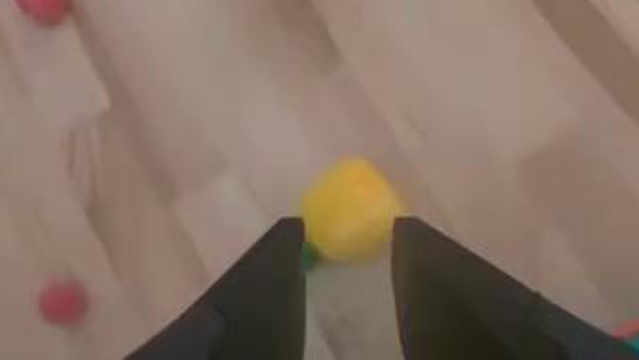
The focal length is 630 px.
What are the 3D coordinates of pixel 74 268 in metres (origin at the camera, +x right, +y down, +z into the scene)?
(-0.150, 0.054, 0.384)

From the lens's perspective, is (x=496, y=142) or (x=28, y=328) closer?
(x=496, y=142)

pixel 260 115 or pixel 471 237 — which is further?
pixel 260 115

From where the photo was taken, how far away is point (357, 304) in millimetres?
357

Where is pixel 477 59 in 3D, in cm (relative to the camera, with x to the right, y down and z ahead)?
(9.2, -7.1, 36.6)

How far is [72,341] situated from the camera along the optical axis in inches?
14.88

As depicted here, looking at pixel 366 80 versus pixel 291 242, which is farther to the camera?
pixel 366 80

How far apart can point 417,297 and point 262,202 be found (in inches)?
11.18

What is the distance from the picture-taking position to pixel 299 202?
369 mm

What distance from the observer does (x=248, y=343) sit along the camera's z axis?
0.210 ft

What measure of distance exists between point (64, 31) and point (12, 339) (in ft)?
0.655

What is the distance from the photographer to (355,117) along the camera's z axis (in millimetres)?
372

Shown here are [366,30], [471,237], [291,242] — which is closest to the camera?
[291,242]

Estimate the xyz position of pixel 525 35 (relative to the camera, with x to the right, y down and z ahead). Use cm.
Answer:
(12.0, -8.4, 36.4)

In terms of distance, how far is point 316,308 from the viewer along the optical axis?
360mm

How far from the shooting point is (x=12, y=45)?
0.415 metres

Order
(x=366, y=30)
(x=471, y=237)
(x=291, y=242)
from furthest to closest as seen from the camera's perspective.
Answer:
(x=366, y=30) → (x=471, y=237) → (x=291, y=242)

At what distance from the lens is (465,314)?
7.6cm

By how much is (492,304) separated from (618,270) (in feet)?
0.983

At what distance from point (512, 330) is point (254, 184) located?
1.025ft

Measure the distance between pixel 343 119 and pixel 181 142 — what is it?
102mm

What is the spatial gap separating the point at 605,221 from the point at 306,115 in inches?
6.90

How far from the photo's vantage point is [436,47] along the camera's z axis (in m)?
0.371
